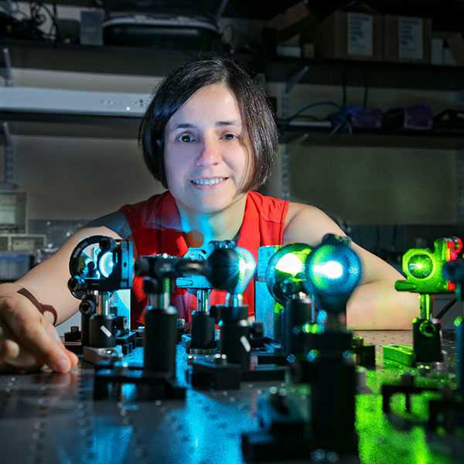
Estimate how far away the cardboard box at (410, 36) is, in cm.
288.5
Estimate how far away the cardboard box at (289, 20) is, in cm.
277.4
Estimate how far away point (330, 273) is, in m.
0.62
